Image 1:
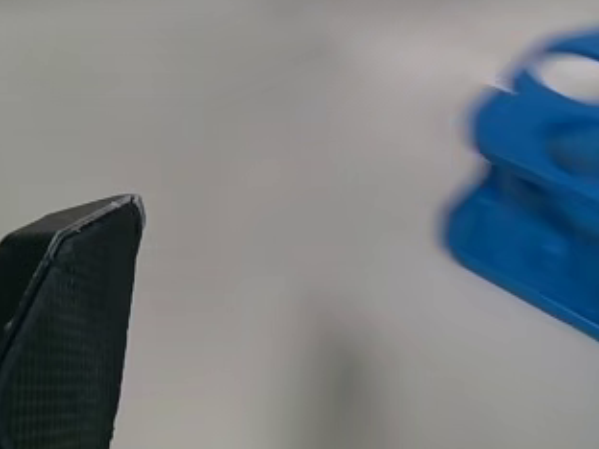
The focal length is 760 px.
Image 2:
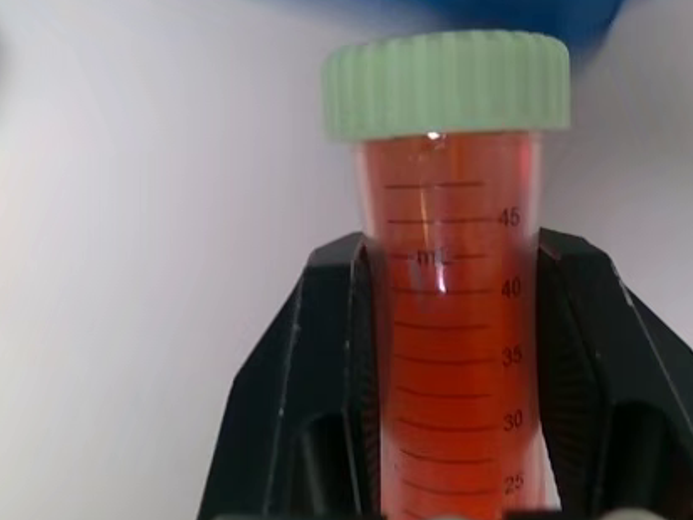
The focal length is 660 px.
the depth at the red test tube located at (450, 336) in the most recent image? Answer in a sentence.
Measured from the camera, the red test tube located at (450, 336) in the most recent image is 9cm away.
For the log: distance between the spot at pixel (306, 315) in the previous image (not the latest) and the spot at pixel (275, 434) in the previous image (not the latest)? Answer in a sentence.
The vector from the spot at pixel (306, 315) in the previous image (not the latest) to the spot at pixel (275, 434) in the previous image (not the latest) has a length of 4cm.
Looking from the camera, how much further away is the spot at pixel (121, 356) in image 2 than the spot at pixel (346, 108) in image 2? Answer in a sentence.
Along the optical axis, the spot at pixel (121, 356) in image 2 is offset behind the spot at pixel (346, 108) in image 2 by 6cm.
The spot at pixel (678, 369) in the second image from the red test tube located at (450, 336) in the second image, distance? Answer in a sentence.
A string stretched from the spot at pixel (678, 369) in the second image to the red test tube located at (450, 336) in the second image would measure 3cm.
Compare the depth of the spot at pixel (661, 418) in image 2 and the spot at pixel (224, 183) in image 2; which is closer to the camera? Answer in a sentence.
In the comparison between the spot at pixel (661, 418) in image 2 and the spot at pixel (224, 183) in image 2, the closer to the camera is the spot at pixel (661, 418) in image 2.
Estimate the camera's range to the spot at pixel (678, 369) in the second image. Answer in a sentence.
In camera coordinates, the spot at pixel (678, 369) in the second image has a depth of 7cm.
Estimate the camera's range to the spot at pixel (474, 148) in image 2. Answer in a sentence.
The camera sees the spot at pixel (474, 148) in image 2 at a depth of 8cm.
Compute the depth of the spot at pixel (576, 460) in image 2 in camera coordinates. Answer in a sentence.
The estimated depth of the spot at pixel (576, 460) in image 2 from the camera is 7cm.
